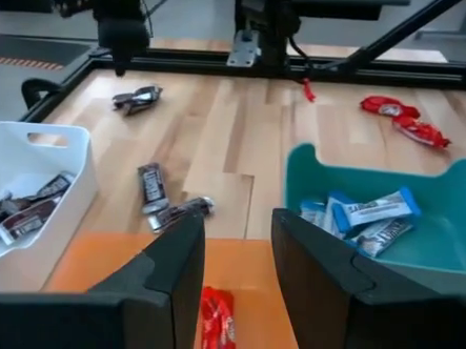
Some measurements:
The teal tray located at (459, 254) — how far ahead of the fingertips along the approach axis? Approx. 7.6 in.
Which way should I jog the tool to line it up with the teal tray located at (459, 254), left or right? The answer is right.
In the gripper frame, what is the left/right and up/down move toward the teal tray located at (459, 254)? Go 9.6 in to the right and 5.8 in down.
